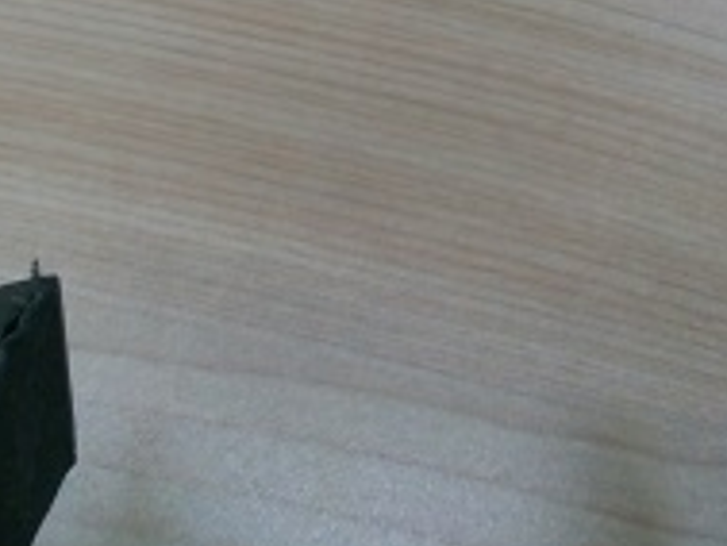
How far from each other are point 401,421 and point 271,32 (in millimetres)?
74

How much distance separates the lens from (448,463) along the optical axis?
0.118 metres

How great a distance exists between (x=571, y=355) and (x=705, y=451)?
2.3cm

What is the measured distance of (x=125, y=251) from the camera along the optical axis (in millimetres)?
129

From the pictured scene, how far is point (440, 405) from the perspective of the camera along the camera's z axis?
0.398 ft

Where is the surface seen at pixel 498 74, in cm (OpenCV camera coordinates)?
(2.3, -3.5, 14.7)

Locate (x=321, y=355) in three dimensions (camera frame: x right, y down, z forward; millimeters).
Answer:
(-6, 12, 123)

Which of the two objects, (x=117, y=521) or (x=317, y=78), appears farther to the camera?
(x=317, y=78)

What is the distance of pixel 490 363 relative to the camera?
12.4 cm

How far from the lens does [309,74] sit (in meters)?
0.145

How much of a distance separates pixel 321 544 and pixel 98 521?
3.0 centimetres

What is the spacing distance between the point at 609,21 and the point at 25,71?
0.105 meters

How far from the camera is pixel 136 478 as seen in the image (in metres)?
0.115

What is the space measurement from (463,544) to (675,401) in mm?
38

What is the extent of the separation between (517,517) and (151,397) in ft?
0.177

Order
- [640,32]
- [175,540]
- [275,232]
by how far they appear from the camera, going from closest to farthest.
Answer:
[175,540], [275,232], [640,32]

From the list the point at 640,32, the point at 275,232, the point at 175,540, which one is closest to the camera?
the point at 175,540

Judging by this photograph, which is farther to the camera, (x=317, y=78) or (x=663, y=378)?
(x=317, y=78)

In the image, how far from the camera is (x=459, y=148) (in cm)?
14.0

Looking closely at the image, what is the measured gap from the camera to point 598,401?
123 millimetres

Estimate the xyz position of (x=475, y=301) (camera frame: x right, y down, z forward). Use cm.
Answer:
(1.7, 0.4, 12.8)

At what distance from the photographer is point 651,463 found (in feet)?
0.391
